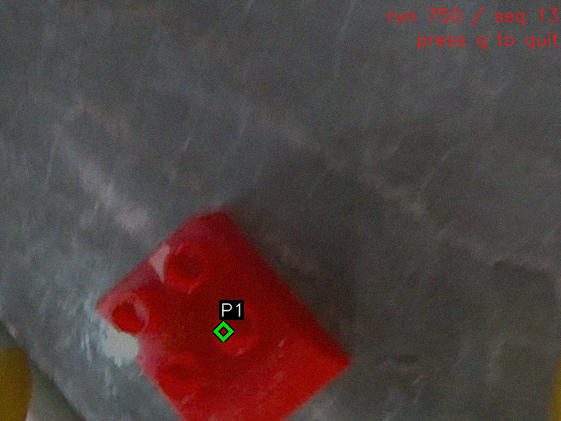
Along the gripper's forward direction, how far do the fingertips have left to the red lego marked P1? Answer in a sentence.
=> To be level with the red lego marked P1, the gripper must still advance 29 millimetres.
